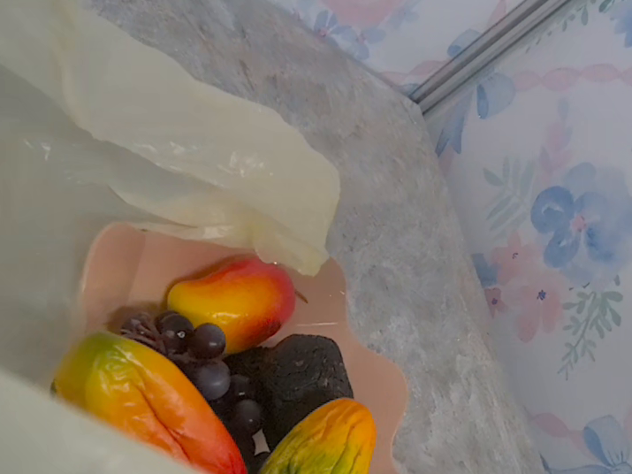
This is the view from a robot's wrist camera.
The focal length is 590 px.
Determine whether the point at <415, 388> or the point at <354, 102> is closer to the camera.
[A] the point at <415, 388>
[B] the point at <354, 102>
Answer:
[A] the point at <415, 388>
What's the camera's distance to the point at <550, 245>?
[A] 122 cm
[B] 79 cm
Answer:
[B] 79 cm
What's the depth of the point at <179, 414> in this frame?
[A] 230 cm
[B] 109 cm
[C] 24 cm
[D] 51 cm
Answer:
[C] 24 cm
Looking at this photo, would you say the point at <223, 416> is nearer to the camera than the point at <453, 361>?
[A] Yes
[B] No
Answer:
[A] Yes
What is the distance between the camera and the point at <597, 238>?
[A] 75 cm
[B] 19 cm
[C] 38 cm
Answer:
[A] 75 cm
